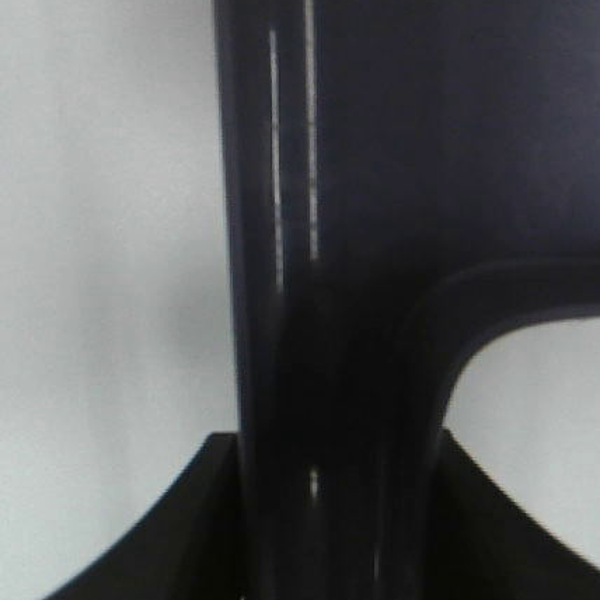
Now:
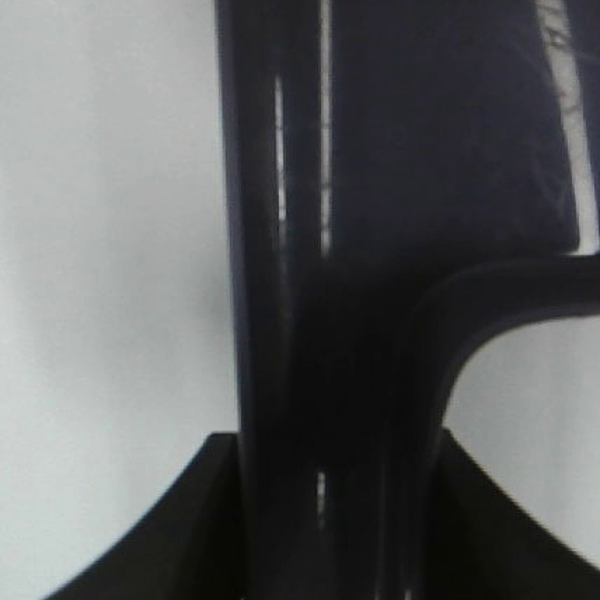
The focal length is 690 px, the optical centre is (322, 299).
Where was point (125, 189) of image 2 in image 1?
[123, 256]
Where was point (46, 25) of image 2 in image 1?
[54, 102]
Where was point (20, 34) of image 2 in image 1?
[27, 109]
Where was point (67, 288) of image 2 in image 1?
[61, 350]
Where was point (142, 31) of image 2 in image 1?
[147, 110]
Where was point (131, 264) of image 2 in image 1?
[125, 326]
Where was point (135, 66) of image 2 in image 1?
[139, 142]
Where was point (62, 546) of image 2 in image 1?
out of view
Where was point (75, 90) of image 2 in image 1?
[79, 162]
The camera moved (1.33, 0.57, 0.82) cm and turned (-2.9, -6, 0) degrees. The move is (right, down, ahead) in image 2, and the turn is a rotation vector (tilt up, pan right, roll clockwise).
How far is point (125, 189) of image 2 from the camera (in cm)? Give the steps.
In image 1: (123, 256)
Lens distortion: small
Corrected for the turn = (123, 256) rotated by (2.9, 6, 0) degrees = (199, 222)
Shift in x = 199 - 125 = 74 px
Pixels from centre = 199 - 322 = -123 px
Depth = (focal length * move right - pixels from centre * move ahead) / shift = (690 * 1.33 - (-123) * 0.82) / 74 = (917.7 - (-100.86)) / 74 = 1018.56 / 74 = 13.8 cm
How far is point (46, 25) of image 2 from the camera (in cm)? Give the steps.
In image 1: (54, 102)
Lens distortion: small
Corrected for the turn = (54, 102) rotated by (2.9, 6, 0) degrees = (131, 71)
Shift in x = 131 - 46 = 85 px
Pixels from centre = 131 - 322 = -191 px
Depth = (focal length * move right - pixels from centre * move ahead) / shift = (690 * 1.33 - (-191) * 0.82) / 85 = (917.7 - (-156.62)) / 85 = 1074.32 / 85 = 12.6 cm
